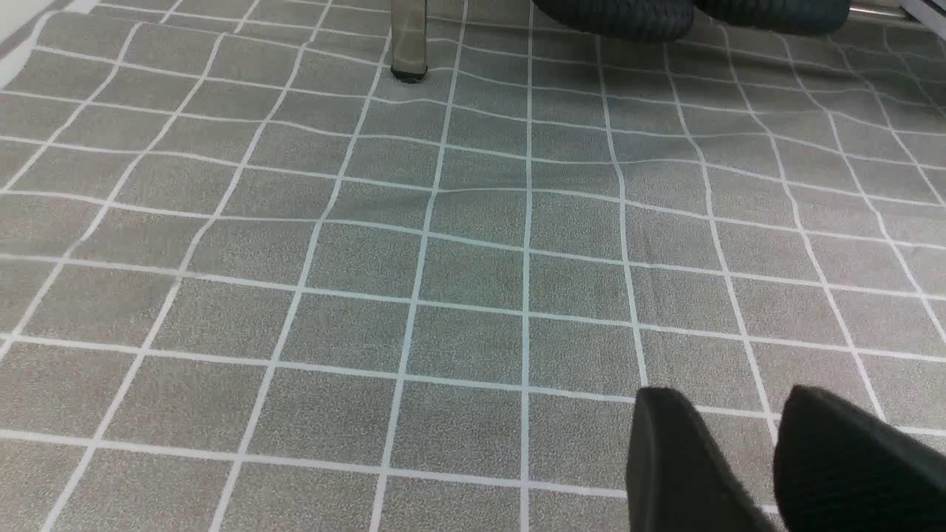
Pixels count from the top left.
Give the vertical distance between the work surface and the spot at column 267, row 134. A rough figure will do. It's 0.00 metres up.
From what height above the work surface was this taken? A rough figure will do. The camera is at 0.21 metres.
